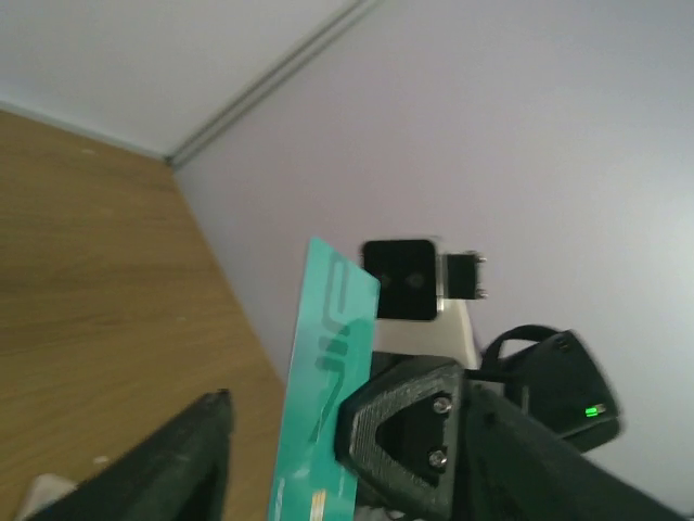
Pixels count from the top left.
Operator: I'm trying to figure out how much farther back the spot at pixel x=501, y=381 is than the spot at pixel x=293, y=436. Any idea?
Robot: about 9 cm
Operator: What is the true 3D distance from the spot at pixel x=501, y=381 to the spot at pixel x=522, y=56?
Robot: about 63 cm
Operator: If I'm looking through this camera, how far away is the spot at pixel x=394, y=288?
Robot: about 22 cm
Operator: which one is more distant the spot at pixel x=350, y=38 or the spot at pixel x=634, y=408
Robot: the spot at pixel x=350, y=38
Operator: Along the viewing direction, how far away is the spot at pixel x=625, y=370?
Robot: about 61 cm
